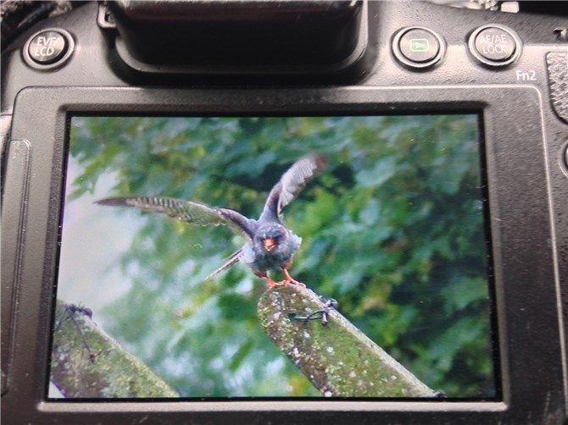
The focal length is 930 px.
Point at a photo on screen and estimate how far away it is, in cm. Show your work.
Location: (275, 260)
Endpoints: (58, 263), (489, 256)
Size in the image = √((489 - 58)² + (263 - 256)²) = 431 px
Actual size ≈ 6.3 cm
Depth = focal length × actual size / size in the image = 930 × 6.3 / 431 = 13.6 cm
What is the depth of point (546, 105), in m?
0.141
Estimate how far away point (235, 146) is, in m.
0.140
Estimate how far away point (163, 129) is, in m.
0.141
